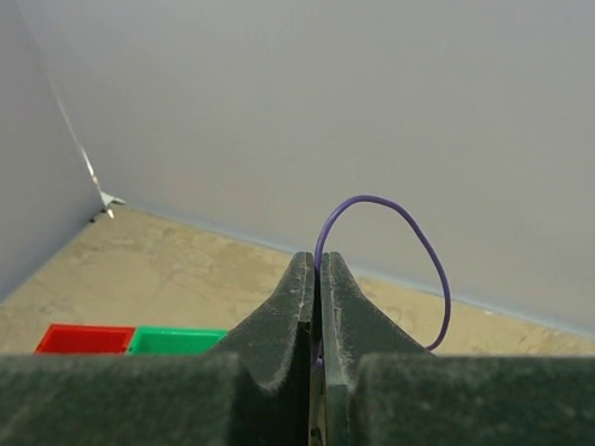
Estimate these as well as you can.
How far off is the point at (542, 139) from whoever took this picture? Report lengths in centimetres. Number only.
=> 53.4
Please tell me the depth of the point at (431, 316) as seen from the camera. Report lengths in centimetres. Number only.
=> 72.5
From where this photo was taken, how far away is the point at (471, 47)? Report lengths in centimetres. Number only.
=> 50.7
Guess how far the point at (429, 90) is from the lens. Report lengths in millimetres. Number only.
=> 560
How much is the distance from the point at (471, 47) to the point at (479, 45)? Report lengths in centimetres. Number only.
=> 0.9
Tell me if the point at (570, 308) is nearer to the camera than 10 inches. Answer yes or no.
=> no
